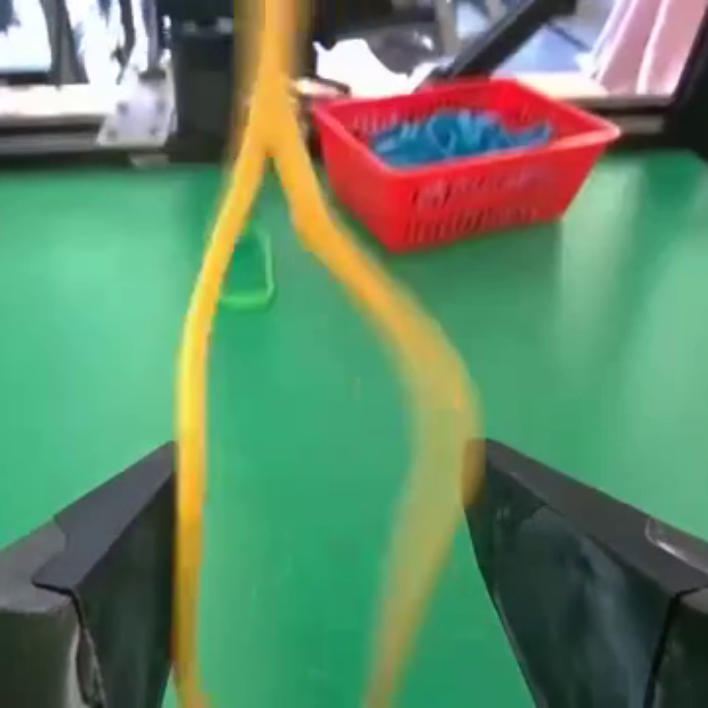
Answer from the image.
The breadth of the red basket near x=433, y=205 is about 161 mm.
The scene depth at the red basket near x=433, y=205 is 344 mm.
